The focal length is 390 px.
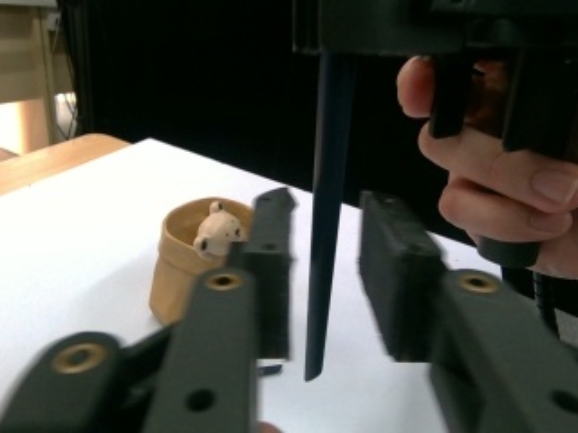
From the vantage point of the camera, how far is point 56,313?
0.280 meters

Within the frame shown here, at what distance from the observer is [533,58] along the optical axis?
4.85 inches

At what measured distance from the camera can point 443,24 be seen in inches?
3.52

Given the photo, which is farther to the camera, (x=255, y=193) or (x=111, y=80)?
(x=111, y=80)

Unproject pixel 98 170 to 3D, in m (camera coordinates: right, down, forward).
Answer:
(-0.230, -0.055, 0.470)

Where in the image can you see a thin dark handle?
(324, 224)

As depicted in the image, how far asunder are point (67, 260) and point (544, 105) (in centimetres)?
34.5

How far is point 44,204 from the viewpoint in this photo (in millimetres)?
390

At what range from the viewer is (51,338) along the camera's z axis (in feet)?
0.858

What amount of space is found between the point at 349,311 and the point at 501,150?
22.6 centimetres

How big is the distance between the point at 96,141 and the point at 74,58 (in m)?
0.960

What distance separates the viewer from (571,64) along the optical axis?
13.0 cm

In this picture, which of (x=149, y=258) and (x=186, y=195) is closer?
(x=149, y=258)

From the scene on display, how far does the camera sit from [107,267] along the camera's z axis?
33.0cm

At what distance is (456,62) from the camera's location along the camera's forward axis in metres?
0.142

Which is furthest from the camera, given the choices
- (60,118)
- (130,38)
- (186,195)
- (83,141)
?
(60,118)

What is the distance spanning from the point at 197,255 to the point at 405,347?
0.610 ft

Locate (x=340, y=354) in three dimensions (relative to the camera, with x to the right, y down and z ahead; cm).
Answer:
(3.9, 10.5, 29.7)

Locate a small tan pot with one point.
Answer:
(179,262)
